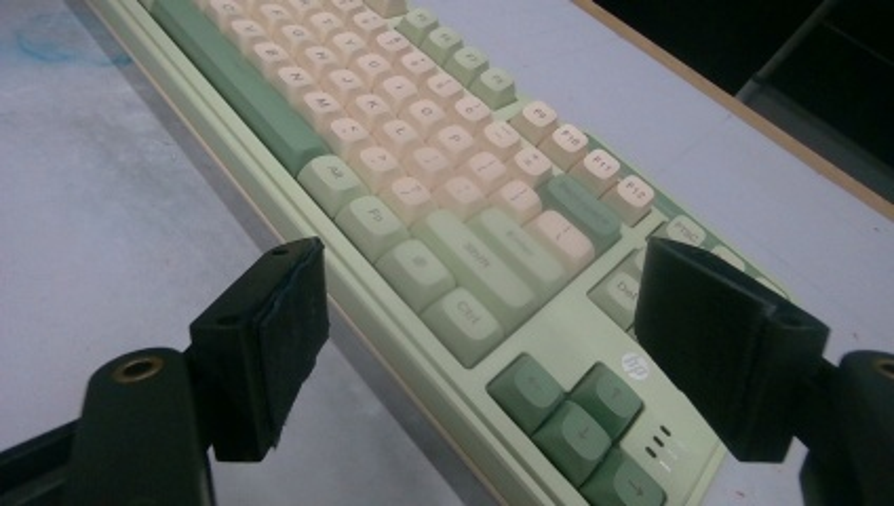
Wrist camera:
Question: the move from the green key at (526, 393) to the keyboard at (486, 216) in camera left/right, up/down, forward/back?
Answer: Left: 0.8 centimetres, up: 5.5 centimetres, forward: 3.9 centimetres.

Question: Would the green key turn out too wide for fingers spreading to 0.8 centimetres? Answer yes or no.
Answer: Yes.

